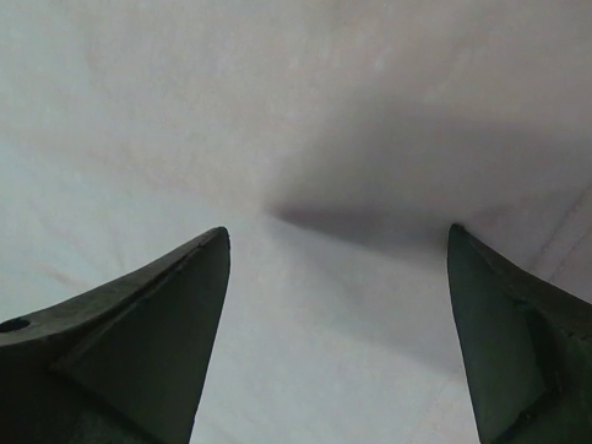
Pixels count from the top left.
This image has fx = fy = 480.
### At what distance from the camera does the cloth located at (x=170, y=53) appear? (in cm) A rough figure will do.
15cm

### Is the cloth located at (x=170, y=53) on the gripper's right or left side?
left

